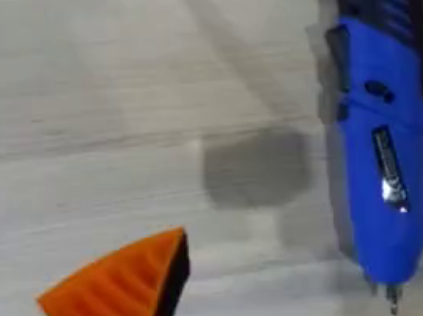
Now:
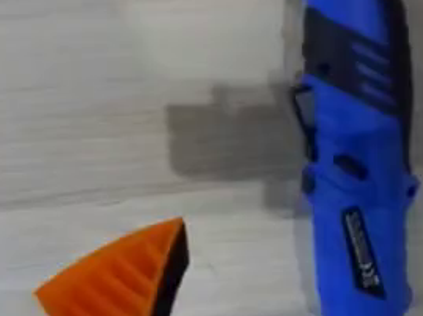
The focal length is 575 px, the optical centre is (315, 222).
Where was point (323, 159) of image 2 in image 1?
[355, 88]
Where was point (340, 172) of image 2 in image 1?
[370, 96]
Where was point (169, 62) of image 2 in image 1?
[225, 19]
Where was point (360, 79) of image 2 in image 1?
[386, 16]
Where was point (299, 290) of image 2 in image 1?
[332, 226]
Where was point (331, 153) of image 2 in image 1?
[362, 81]
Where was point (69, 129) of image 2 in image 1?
[141, 78]
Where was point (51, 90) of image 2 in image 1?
[128, 44]
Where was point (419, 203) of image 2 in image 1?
out of view
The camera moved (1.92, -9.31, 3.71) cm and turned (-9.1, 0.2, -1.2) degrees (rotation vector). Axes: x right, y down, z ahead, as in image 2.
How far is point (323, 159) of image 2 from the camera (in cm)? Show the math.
Match in image 1: (355, 88)
Lens distortion: small
Without the rotation = (355, 88) rotated by (9.1, -0.2, 1.2) degrees = (359, -12)
Disparity in y = -12 - 159 = -171 px
Pixels from centre = -12 - 222 = -234 px
Depth = (focal length · move down - pixels from centre · move ahead) / disparity = (575 · (-9.31) - (-234) · 3.71) / (-171) = (-5353.25 - (-868.14)) / (-171) = -4485.11 / (-171) = 26.2 cm
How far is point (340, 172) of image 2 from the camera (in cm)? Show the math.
Match in image 1: (370, 96)
Lens distortion: small
Without the rotation = (370, 96) rotated by (9.1, -0.2, 1.2) degrees = (374, -3)
Disparity in y = -3 - 172 = -175 px
Pixels from centre = -3 - 222 = -225 px
Depth = (focal length · move down - pixels from centre · move ahead) / disparity = (575 · (-9.31) - (-225) · 3.71) / (-175) = (-5353.25 - (-834.75)) / (-175) = -4518.5 / (-175) = 25.8 cm
